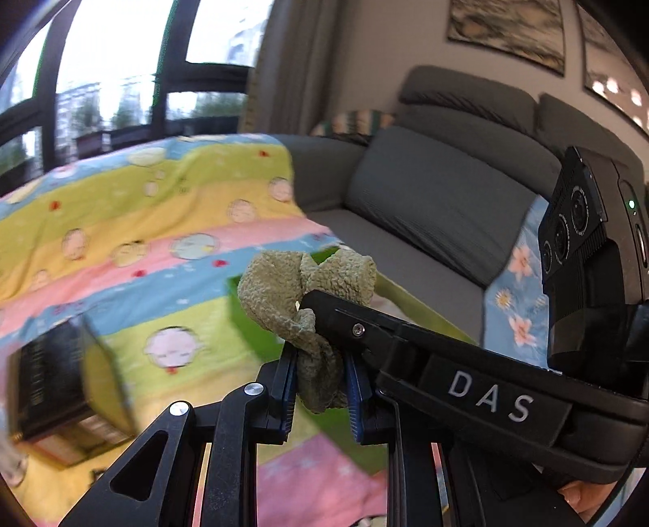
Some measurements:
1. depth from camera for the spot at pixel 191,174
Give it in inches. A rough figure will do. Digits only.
19
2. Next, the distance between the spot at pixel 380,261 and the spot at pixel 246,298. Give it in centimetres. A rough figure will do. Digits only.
50
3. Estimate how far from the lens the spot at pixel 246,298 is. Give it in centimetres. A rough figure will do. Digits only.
11
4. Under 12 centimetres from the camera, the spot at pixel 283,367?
Yes
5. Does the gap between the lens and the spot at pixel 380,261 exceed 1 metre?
No
